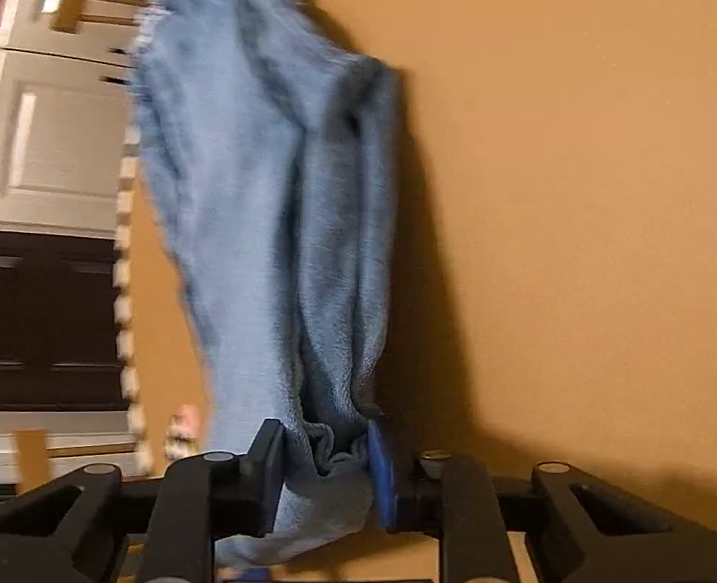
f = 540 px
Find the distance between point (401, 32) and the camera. approx. 0.220 meters
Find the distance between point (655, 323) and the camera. approx. 0.125 meters
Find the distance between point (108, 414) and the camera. approx. 1.984 meters
